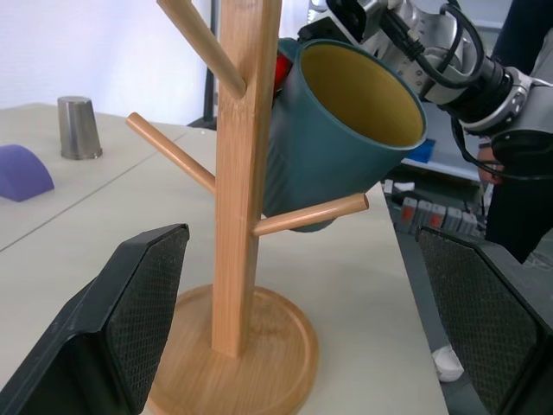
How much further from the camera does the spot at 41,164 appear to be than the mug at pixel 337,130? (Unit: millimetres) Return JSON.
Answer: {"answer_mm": 268}
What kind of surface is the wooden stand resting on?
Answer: The wooden stand is resting on a light-coloured tabletop.
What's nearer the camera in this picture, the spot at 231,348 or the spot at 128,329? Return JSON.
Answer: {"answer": "spot at 128,329"}
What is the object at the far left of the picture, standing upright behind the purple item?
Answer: It is a metallic, silver-coloured cup-shaped object.
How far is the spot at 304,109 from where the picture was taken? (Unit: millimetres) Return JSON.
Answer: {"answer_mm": 163}
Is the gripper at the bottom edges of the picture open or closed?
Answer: The gripper is open, with its two black fingers spread well apart.
